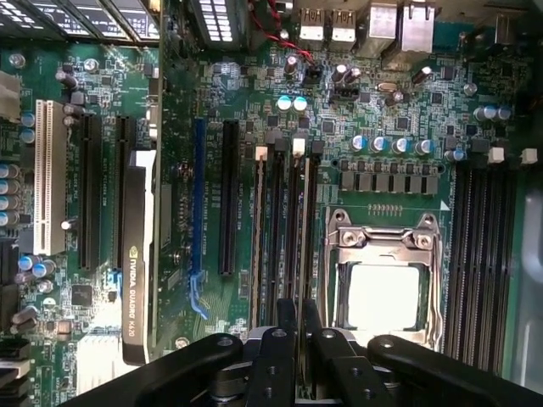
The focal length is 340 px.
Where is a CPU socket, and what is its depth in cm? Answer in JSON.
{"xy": [387, 287], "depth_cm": 20.1}
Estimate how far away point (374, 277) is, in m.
0.201
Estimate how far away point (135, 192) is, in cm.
13.1
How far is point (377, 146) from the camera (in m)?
0.197
